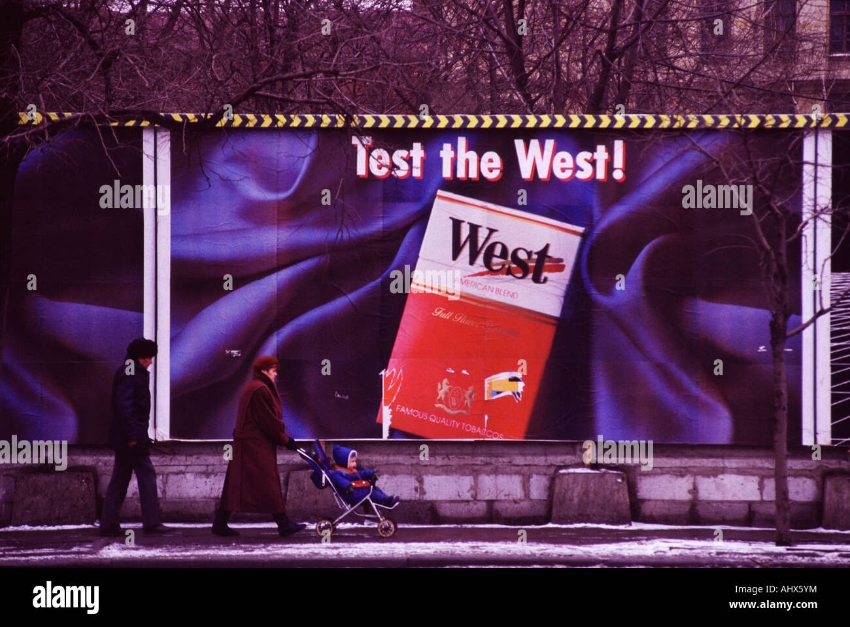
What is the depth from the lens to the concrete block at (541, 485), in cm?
1130.5
